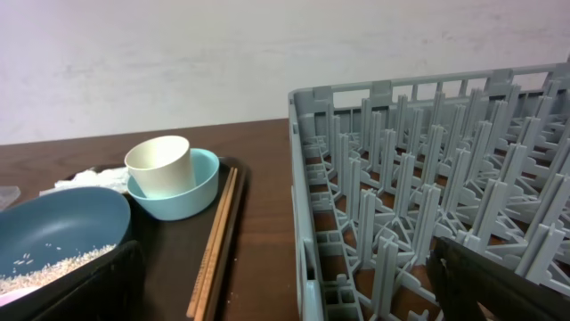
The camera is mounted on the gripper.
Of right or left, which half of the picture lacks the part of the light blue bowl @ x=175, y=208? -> right
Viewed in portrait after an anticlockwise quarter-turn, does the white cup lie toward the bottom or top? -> bottom
